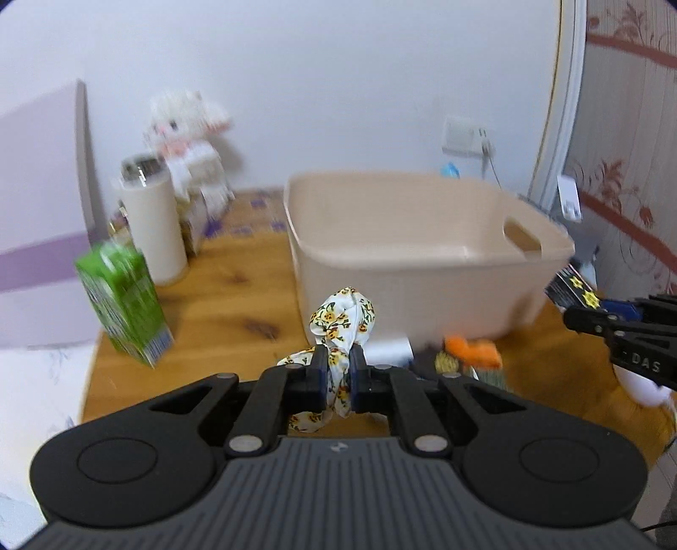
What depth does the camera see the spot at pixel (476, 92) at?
643mm.
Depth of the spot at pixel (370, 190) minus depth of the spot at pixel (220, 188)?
-126mm.
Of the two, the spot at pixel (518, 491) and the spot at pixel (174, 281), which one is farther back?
The spot at pixel (174, 281).
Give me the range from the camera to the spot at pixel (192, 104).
423mm.
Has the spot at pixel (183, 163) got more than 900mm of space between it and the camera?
No.
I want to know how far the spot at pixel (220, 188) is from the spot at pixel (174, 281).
225mm.
